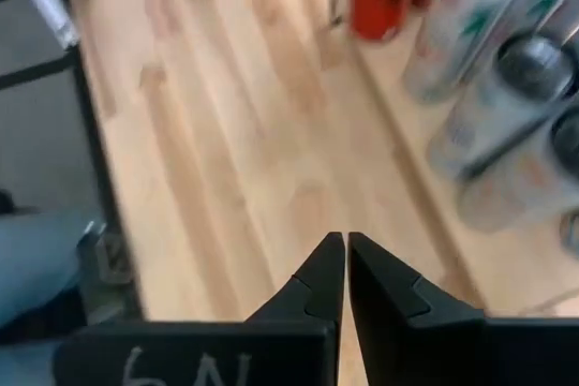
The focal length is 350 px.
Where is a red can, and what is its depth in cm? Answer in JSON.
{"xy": [379, 15], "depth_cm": 35.8}
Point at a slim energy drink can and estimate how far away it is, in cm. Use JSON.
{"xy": [574, 164], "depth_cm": 19.9}
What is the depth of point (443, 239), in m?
0.39
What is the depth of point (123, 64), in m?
0.46
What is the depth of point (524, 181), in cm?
22.7
